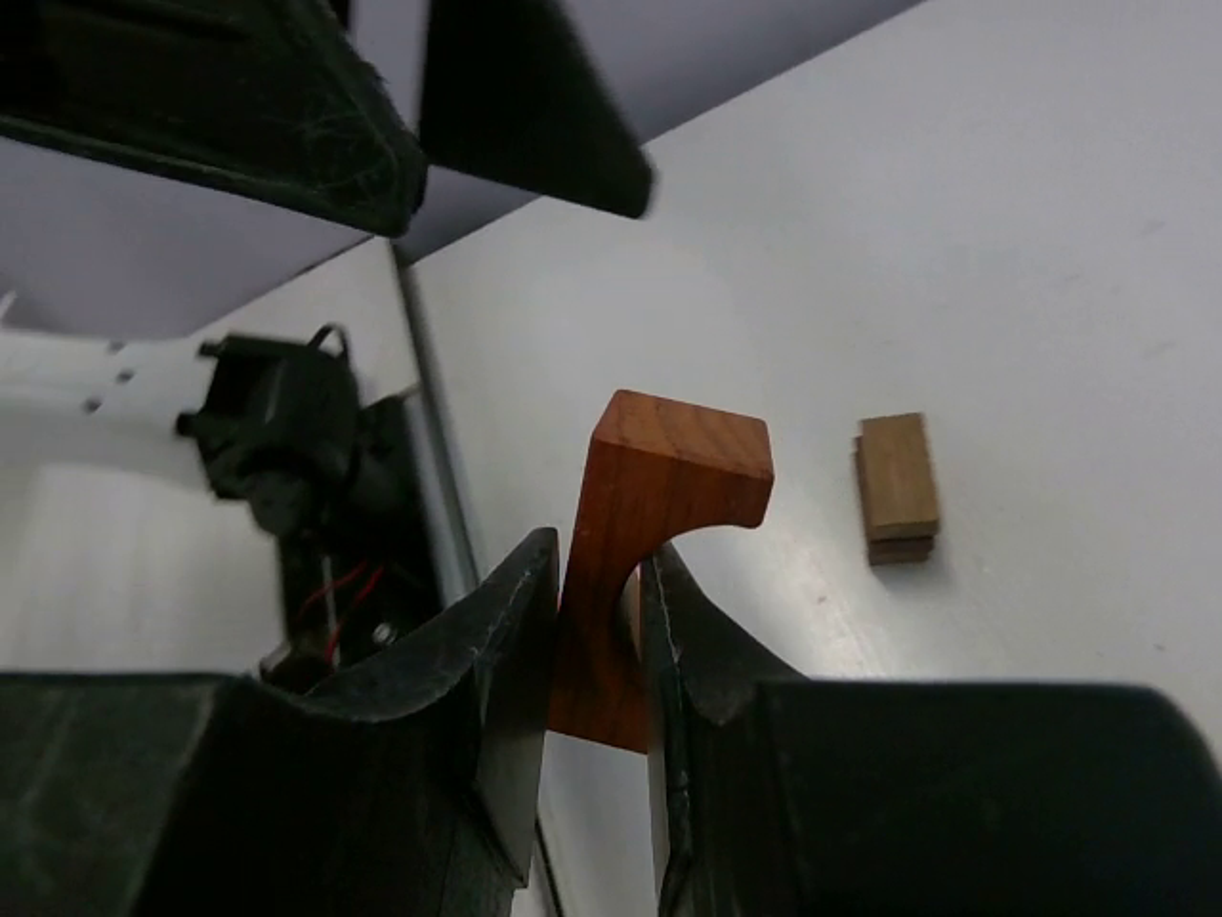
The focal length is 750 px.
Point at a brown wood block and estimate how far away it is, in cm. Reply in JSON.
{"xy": [898, 469], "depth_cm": 35.0}
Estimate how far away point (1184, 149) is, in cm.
44.5
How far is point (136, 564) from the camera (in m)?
0.548
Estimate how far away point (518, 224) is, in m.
0.615
